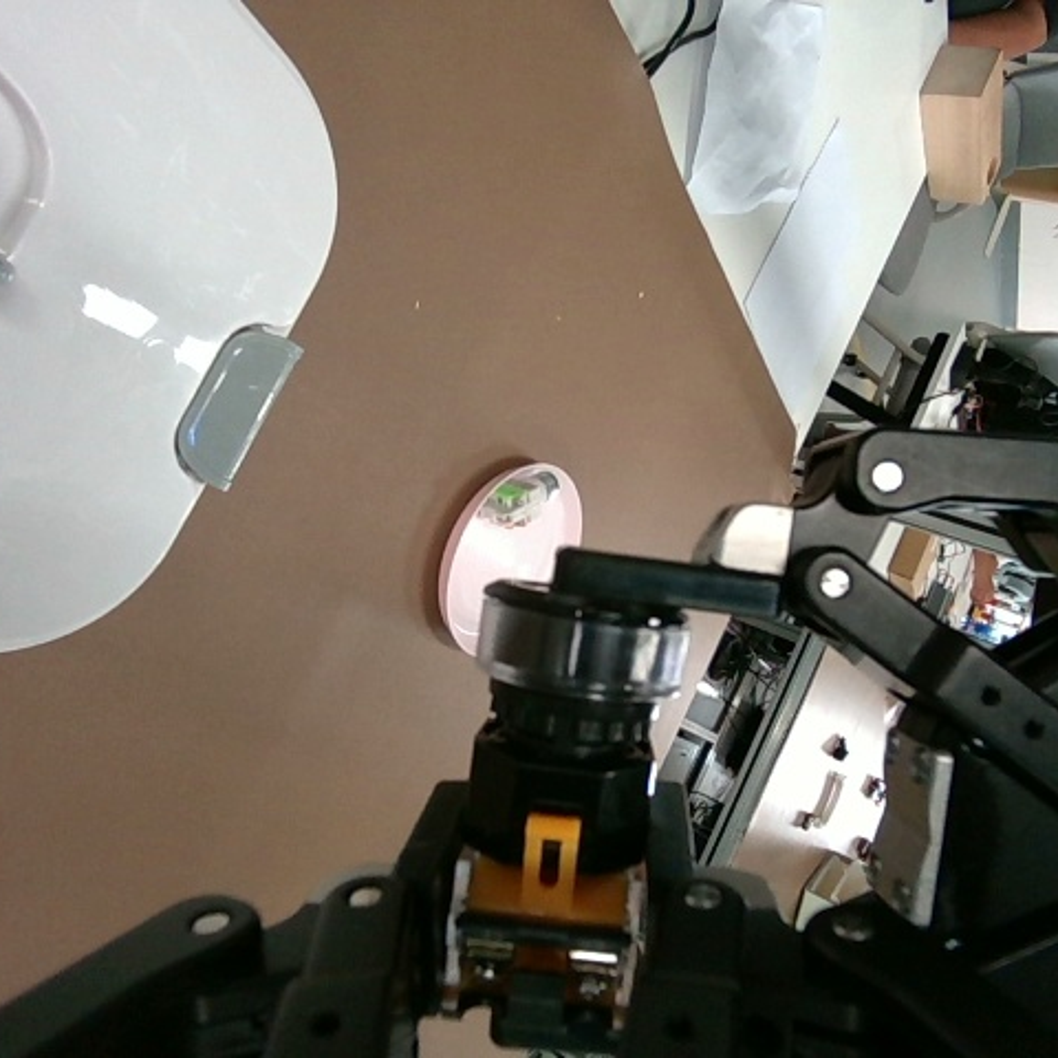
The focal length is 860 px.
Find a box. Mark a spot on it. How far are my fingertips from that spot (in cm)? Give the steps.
Where the fingertips would meet: at (555, 861), depth ≈ 16.4 cm
Box: at (962, 98), depth ≈ 126.2 cm
Forward = object depth - fingertip depth = 126.2 - 16.4 = 109.8 cm
Right of the fingertips ≈ 53.7 cm
Down from the fingertips ≈ -71.8 cm
Straight-line distance = sqrt(forward^2 + right^2 + down^2) = sqrt(109.8^2 + 53.7^2 + (-71.8)^2) = 141.8 cm
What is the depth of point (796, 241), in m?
1.082
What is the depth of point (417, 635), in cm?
69.8
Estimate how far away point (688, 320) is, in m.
0.910
